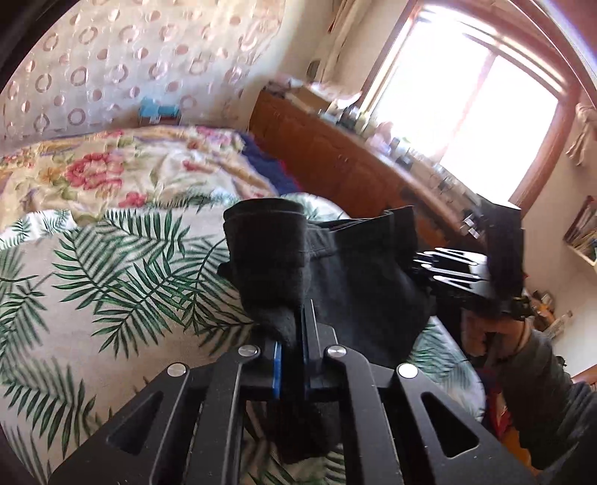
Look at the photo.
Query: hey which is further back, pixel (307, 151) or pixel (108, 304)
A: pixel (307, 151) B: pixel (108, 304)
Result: A: pixel (307, 151)
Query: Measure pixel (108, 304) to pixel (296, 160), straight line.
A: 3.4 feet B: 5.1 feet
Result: B: 5.1 feet
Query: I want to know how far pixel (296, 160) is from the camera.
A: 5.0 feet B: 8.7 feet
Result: A: 5.0 feet
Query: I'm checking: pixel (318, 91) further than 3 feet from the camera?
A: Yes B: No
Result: A: Yes
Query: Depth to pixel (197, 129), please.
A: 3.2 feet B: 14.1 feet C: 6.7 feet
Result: A: 3.2 feet
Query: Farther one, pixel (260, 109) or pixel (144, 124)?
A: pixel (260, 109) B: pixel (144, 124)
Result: A: pixel (260, 109)
